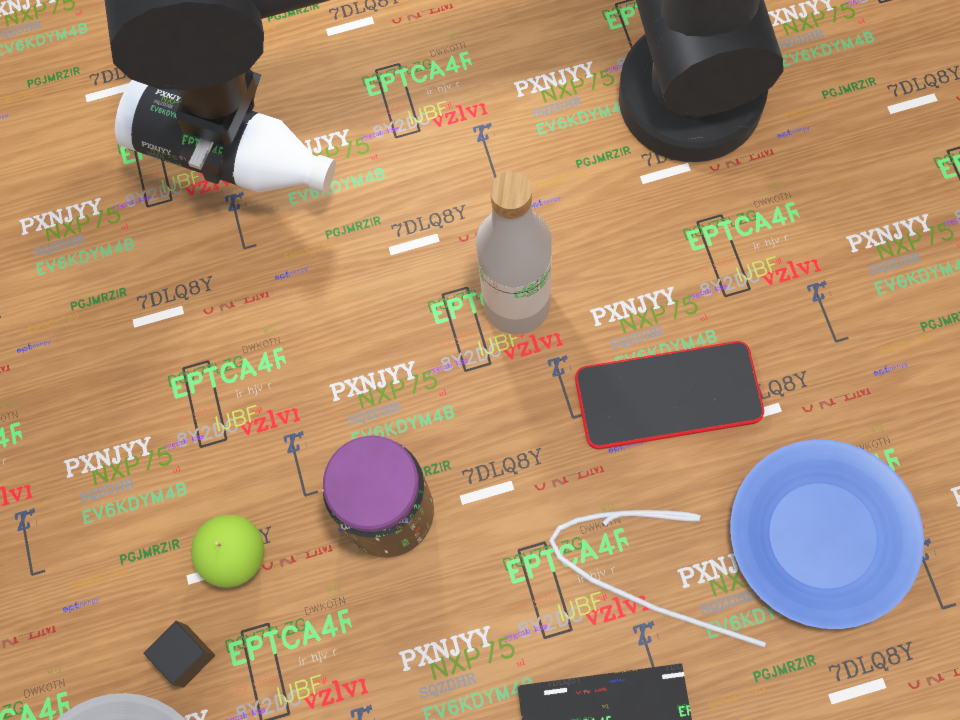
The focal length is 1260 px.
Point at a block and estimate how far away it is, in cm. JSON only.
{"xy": [179, 654], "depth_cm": 101.3}
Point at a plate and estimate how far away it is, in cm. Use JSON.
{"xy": [827, 534], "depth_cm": 105.0}
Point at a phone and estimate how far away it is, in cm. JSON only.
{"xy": [669, 395], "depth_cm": 108.9}
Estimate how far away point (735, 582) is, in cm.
104.5
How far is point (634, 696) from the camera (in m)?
1.011
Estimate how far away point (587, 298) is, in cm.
112.9
